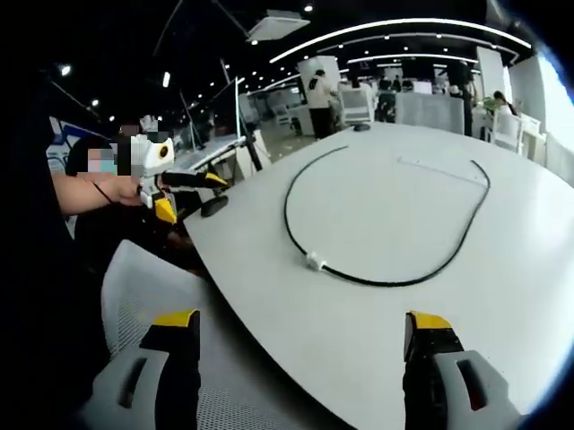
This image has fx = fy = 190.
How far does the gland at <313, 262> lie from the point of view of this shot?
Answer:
Approx. 27.8 cm
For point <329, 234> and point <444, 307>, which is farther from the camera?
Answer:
Point <329, 234>
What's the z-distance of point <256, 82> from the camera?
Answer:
Approx. 414.9 cm
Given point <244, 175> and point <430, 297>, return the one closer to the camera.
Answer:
Point <430, 297>
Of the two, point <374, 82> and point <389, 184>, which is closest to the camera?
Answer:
Point <389, 184>
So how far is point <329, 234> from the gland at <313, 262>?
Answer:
Approx. 7.8 cm
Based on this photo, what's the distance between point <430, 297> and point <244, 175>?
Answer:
Approx. 204.2 cm
